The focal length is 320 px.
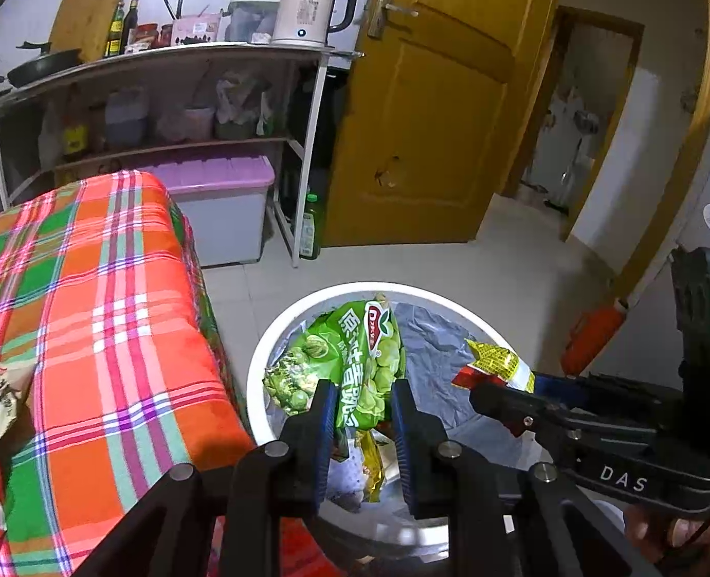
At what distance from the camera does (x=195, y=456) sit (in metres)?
0.12

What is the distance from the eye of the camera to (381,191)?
3.776 ft

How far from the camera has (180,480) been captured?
59 mm

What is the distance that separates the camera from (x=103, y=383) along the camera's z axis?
0.13 m

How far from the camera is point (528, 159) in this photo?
92.69 inches

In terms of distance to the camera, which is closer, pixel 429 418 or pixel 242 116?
pixel 429 418

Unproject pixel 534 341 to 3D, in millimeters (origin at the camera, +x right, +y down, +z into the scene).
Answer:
(677, 194, 1046)

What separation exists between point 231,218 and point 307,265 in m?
0.33

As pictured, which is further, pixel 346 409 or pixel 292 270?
pixel 292 270

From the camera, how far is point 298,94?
3.309ft

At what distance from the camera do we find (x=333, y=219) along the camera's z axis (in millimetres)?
1147

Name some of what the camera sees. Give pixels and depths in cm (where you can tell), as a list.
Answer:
- kettle (308,7)
- plaid-covered table (85,307)
- green snack bag (363,357): 12.5 cm
- metal shelf (182,145): 86.5 cm
- wooden door (445,101): 98.0 cm
- green bottle (311,230): 106.9 cm

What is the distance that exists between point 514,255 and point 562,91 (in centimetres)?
194.9

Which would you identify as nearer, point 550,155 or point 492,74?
point 492,74

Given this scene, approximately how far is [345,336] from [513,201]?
9.300ft

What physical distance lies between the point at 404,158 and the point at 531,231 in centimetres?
140.9

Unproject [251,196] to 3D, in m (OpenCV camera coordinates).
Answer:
(-0.311, -0.279, 0.890)

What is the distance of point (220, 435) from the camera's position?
13.2 cm
